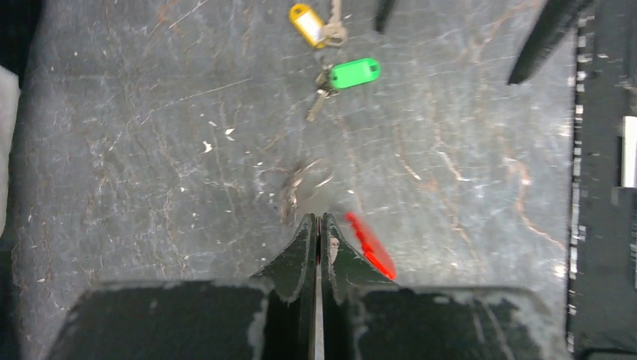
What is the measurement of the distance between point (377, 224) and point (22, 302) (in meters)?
0.337

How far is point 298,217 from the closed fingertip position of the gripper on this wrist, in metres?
0.158

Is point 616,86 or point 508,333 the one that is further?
point 616,86

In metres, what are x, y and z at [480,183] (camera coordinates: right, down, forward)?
(0.149, 0.002, 0.309)

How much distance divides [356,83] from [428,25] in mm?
92

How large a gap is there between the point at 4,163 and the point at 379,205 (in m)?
0.324

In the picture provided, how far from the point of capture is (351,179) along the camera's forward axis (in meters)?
0.307

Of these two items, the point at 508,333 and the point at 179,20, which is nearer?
the point at 508,333

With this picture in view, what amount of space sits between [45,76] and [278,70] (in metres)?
0.220

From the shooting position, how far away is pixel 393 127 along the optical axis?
0.309 meters

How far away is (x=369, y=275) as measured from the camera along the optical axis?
8.2 cm

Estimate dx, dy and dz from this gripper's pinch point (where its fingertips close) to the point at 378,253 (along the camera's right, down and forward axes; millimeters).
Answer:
(54, 49, 156)

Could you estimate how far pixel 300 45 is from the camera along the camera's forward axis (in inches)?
12.18

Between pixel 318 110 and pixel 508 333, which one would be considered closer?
pixel 508 333

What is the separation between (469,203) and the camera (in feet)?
1.011

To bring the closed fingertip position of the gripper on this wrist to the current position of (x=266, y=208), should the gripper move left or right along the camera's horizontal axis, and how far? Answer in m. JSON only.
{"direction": "left", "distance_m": 0.052}

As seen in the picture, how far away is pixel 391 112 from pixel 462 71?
80 mm

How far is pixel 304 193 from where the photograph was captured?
1.003ft

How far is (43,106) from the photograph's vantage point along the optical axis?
304 millimetres

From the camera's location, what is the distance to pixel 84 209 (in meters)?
0.302

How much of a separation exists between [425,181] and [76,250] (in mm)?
335

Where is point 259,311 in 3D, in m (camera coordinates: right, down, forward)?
(-0.007, 0.013, 0.033)

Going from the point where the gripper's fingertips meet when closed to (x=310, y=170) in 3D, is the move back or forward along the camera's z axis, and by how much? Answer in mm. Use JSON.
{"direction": "forward", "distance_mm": 157}

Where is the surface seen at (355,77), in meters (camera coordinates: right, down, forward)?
(0.030, -0.097, 0.304)

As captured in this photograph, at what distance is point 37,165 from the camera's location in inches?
11.90
